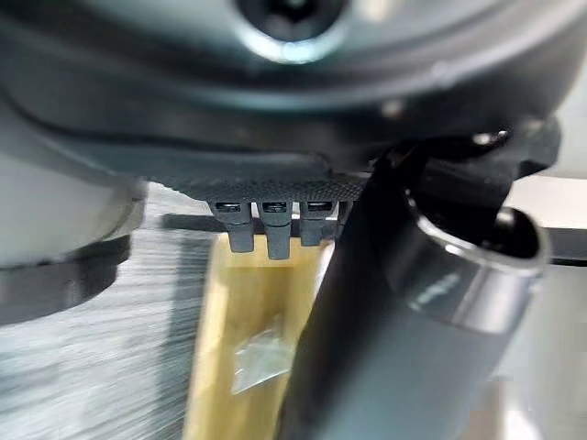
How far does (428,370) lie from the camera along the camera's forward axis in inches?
2.64

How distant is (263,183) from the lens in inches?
3.23

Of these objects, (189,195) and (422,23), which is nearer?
(422,23)

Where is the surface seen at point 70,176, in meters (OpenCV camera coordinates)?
(-0.082, -0.019, 0.096)

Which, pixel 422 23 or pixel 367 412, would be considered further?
pixel 367 412

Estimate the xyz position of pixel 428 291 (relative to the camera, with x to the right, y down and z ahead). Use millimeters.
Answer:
(27, 13, 62)

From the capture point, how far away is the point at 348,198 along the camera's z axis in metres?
0.097

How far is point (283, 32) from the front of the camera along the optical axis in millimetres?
47

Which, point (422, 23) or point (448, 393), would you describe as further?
point (448, 393)

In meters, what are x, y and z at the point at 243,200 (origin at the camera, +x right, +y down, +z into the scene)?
(-0.023, -0.011, 0.099)

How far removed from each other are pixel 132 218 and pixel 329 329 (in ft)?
0.419

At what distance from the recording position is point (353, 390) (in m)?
0.077

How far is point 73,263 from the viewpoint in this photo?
0.128 m

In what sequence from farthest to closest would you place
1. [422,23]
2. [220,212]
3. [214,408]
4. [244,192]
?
1. [214,408]
2. [220,212]
3. [244,192]
4. [422,23]

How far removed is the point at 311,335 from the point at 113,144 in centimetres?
7.2

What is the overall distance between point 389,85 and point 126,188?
0.392ft

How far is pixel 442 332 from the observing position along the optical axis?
0.207ft

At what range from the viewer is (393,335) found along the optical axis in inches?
2.65

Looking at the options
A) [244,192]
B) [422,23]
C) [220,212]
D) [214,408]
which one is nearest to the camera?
[422,23]

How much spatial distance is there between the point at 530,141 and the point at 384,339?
0.056 m

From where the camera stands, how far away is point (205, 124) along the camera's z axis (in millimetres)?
59

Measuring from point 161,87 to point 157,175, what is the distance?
28mm
